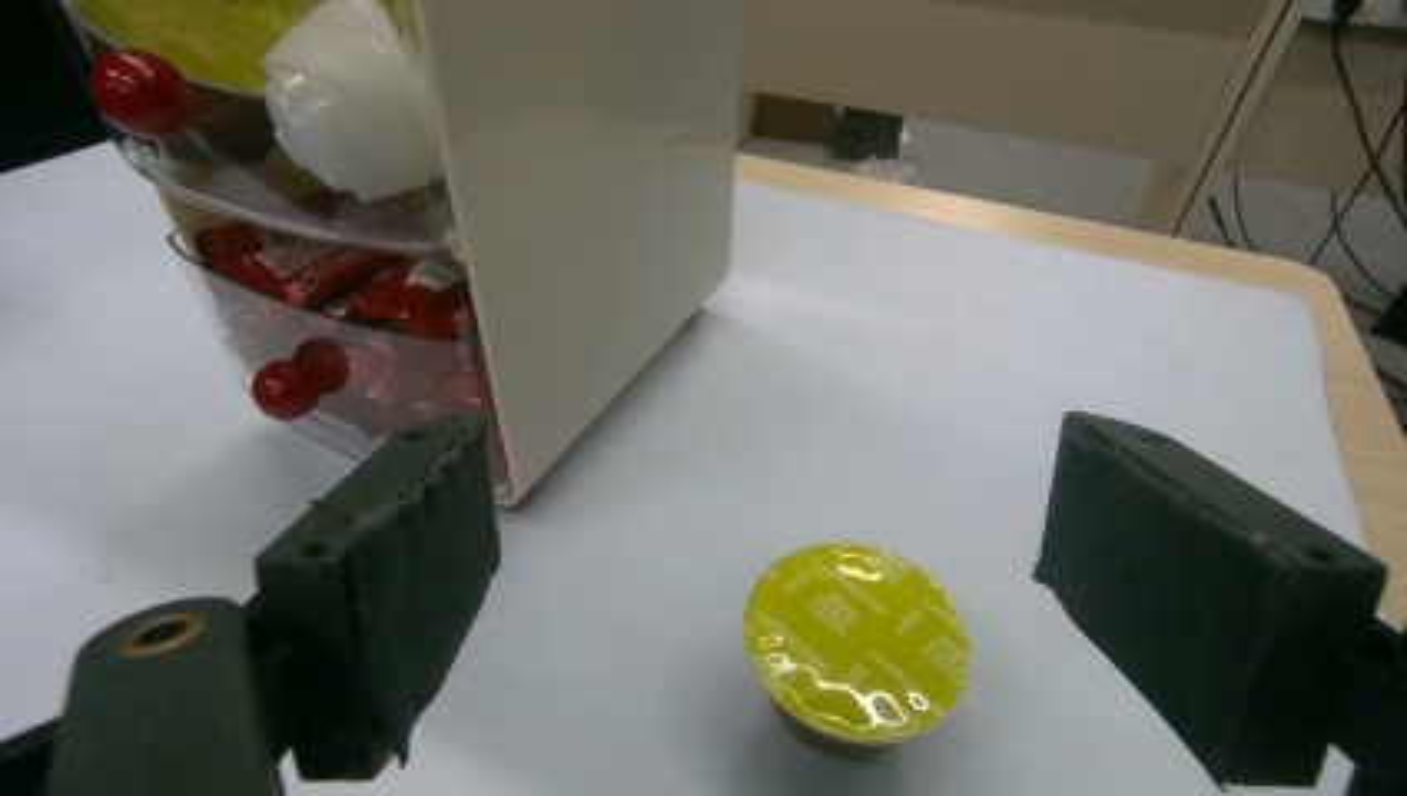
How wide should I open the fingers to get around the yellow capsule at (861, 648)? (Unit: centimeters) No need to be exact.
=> Something like 5 centimeters.
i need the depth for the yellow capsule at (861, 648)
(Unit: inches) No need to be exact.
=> Depth: 7 inches.
